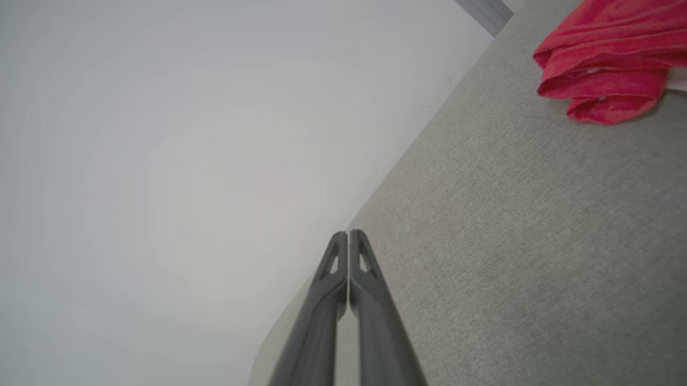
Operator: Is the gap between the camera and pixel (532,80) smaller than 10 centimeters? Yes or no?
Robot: No.
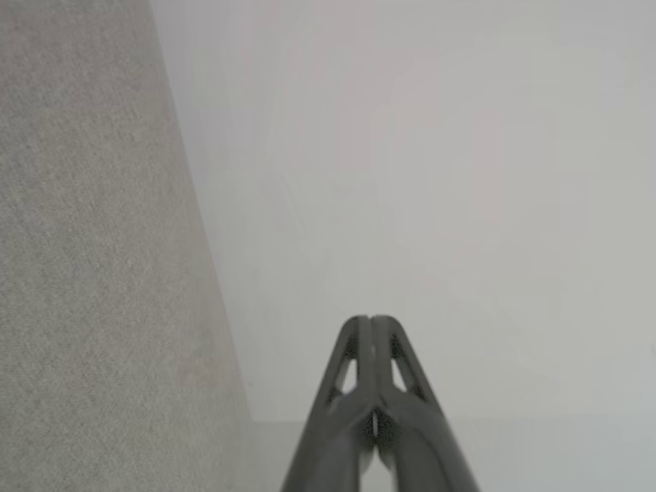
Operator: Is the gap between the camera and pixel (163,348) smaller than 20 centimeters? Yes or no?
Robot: No.
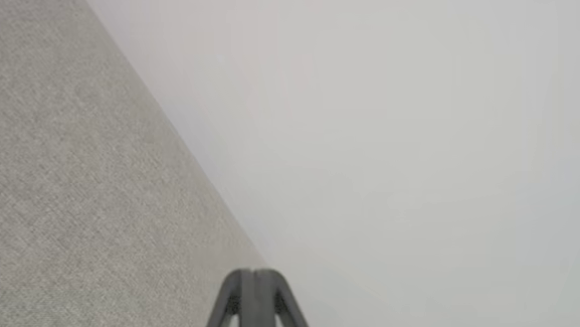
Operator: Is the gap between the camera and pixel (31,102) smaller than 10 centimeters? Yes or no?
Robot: No.
